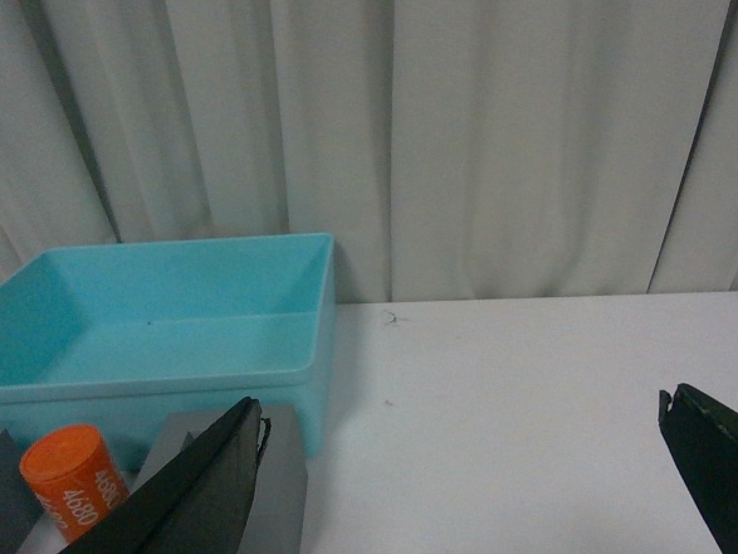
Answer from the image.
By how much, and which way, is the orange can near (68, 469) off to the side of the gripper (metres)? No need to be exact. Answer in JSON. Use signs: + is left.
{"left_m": 0.22}
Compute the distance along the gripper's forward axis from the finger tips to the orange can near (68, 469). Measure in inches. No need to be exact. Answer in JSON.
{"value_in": 5}
